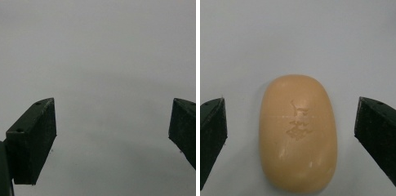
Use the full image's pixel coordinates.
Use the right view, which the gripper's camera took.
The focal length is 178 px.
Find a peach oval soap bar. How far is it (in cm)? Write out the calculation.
Pixel: (297, 131)
Opposite edges: (259, 134), (335, 134)
Size in pixels = 335 − 259 = 76 px
Physical size ≈ 5.6 cm
Distance from the camera = focal length × physical size / size in pixels = 178 × 5.6 / 76 = 13.1 cm
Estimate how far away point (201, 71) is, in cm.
18.1
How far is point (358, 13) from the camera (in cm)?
21.8
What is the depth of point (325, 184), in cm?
11.9
